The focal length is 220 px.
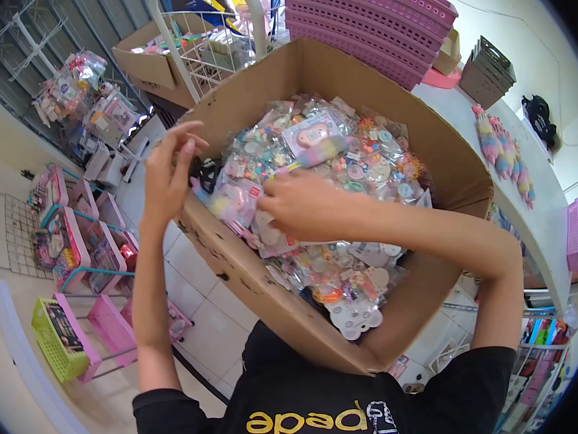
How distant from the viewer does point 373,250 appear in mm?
326

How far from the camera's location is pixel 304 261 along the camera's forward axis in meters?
0.352

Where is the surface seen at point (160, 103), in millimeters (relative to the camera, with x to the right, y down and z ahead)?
(-668, -602, 918)

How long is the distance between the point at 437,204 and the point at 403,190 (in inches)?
4.38

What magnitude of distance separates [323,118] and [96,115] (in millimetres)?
1159

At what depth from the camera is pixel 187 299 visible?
1198mm

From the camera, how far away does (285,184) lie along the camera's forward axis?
225 mm

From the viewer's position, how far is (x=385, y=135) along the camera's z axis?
0.332 metres

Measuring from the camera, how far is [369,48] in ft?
0.804

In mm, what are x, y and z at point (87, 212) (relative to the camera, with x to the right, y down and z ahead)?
(-1200, -17, 921)

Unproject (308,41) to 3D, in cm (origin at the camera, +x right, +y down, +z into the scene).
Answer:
(4.0, -29.1, 28.5)

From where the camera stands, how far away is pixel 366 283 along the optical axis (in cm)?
32.4

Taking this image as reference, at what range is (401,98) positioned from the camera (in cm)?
27.0

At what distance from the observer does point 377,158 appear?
0.330m

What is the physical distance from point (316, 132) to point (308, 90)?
0.132m
